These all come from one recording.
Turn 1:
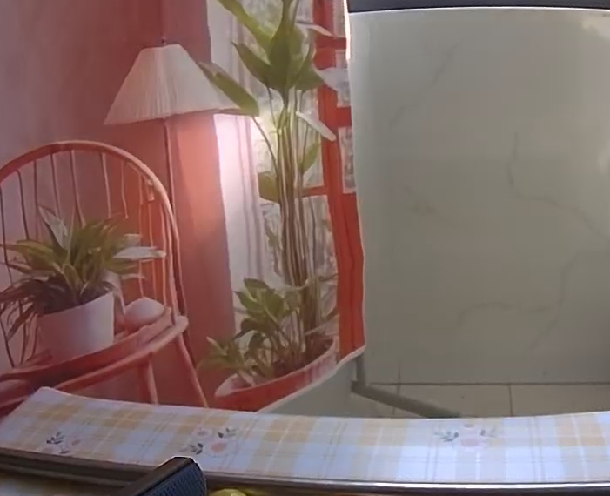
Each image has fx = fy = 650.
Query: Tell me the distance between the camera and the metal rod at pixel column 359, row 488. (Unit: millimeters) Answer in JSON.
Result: {"answer_mm": 540}
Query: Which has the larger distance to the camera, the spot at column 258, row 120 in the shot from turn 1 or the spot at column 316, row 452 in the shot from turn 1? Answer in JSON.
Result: {"answer": "spot at column 258, row 120 in the shot from turn 1"}
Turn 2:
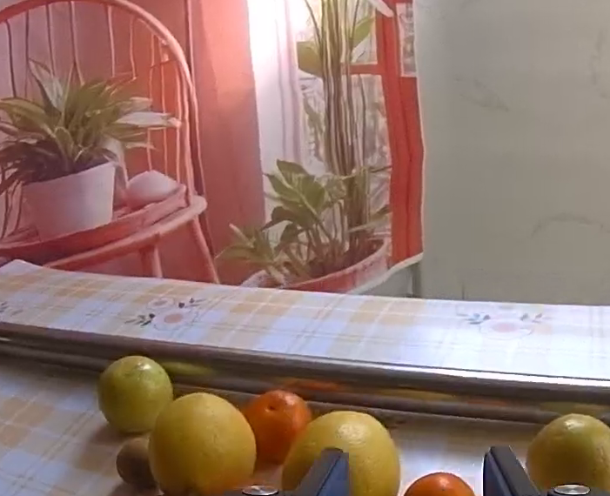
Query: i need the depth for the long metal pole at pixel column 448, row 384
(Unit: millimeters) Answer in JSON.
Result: {"answer_mm": 351}
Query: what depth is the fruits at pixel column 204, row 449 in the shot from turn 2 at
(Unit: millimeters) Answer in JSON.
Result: {"answer_mm": 296}
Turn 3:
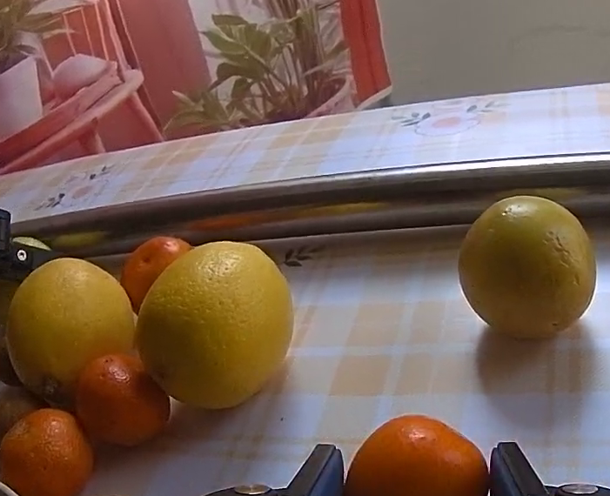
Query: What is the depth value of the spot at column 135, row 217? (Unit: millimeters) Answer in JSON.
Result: {"answer_mm": 336}
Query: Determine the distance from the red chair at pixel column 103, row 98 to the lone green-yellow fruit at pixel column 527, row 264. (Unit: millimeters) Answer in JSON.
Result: {"answer_mm": 810}
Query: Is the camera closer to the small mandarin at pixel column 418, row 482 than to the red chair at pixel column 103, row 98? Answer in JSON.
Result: {"answer": true}
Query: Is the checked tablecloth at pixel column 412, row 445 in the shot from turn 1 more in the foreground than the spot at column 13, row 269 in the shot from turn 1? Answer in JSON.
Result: {"answer": true}
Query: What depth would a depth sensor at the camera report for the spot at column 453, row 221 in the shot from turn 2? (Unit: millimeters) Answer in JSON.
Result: {"answer_mm": 1454}
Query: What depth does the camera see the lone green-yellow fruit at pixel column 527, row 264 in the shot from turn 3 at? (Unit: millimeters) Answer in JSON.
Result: {"answer_mm": 195}
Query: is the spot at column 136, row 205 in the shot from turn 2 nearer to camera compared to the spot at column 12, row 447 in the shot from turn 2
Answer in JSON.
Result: {"answer": false}
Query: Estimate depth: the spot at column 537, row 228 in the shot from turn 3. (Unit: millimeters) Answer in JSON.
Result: {"answer_mm": 196}
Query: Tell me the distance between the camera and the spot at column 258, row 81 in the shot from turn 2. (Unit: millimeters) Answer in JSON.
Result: {"answer_mm": 1031}
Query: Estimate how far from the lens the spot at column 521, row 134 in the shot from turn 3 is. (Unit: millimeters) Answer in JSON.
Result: {"answer_mm": 345}
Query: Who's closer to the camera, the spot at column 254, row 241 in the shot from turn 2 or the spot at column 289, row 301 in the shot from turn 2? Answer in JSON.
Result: {"answer": "spot at column 289, row 301 in the shot from turn 2"}
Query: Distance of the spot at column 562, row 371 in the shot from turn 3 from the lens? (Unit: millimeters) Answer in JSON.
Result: {"answer_mm": 197}
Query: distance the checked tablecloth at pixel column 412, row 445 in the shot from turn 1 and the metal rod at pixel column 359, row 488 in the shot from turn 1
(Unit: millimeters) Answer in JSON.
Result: {"answer_mm": 124}
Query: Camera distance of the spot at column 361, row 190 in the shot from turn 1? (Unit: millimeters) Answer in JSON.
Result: {"answer_mm": 1591}
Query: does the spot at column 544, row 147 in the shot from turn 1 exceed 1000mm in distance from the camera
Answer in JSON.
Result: {"answer": true}
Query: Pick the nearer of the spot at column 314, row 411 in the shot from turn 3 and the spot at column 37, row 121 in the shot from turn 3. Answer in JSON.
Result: {"answer": "spot at column 314, row 411 in the shot from turn 3"}
